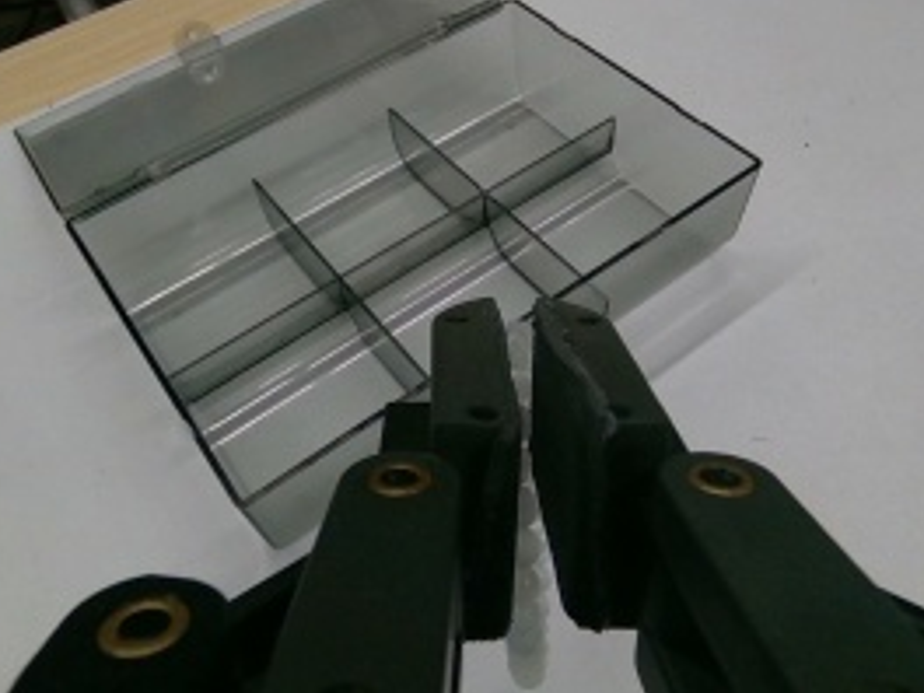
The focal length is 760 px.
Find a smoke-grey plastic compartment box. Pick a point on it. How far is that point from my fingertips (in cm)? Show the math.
Where the fingertips would meet: at (527, 407), depth ≈ 11.4 cm
Smoke-grey plastic compartment box: at (386, 155), depth ≈ 30.0 cm
Ahead = object depth - fingertip depth = 30.0 - 11.4 = 18.6 cm
Right of the fingertips ≈ -4.0 cm
Down from the fingertips ≈ -8.7 cm
Distance = √(ahead² + right² + down²) = √(18.6² + (-4.0)² + (-8.7)²) = 20.9 cm
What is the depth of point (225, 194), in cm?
27.9
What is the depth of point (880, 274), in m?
0.259
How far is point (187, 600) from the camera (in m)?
0.063
